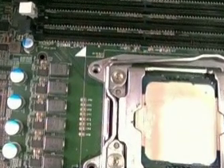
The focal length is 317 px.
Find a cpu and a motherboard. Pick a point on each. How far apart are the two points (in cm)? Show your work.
Cpu: at (180, 120), depth ≈ 17.3 cm
Motherboard: at (4, 74), depth ≈ 18.8 cm
Difference in the image plane ≈ 10.3 cm
Depth difference = 18.8 - 17.3 = 1.5 cm
Total distance = sqrt(difference in the image plane^2 + depth difference^2) = sqrt(10.3^2 + 1.5^2) = 10.4 cm
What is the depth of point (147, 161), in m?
0.17
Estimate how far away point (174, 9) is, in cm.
19.2
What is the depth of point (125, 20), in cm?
19.0
